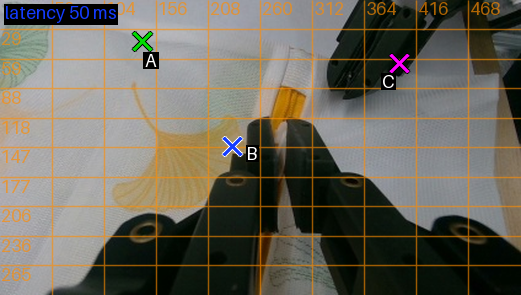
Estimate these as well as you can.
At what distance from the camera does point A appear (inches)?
5.8

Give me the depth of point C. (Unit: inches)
4.3

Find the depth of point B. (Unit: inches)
4.8

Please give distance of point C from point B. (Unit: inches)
3.1

